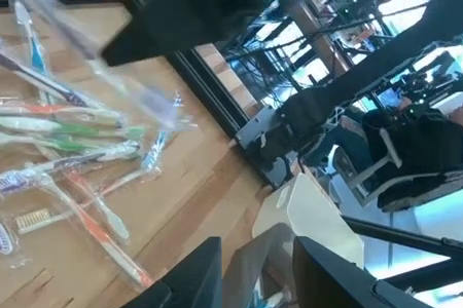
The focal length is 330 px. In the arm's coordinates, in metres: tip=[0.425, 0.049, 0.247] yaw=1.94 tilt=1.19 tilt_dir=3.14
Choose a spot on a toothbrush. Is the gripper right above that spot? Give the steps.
Toothbrush: pixel (0, 240)
Spot straight below the gripper: below the image
Gap right in the image ≈ -0.054 m
Gap up in the image ≈ 0.092 m
Image right, in the arm's axes = (cos(yaw), sin(yaw)) = (cos(1.94), sin(1.94)) = (-0.361, 0.933)
Image up, in the arm's axes = (-sin(yaw), cos(yaw)) = (-0.933, -0.361)
Move = gap right × image right + gap up × image up = -0.054 × (-0.361, 0.933) + 0.092 × (-0.933, -0.361) = (-0.066, -0.084) m
Target = tip + move = (0.425, 0.049) + (-0.066, -0.084) = (0.359, -0.035) m
Length of the move = √((-0.066)² + (-0.084)²) = 0.107 m
Lined up (within 0.02 m)? 0.107 ≥ 0.02, so no
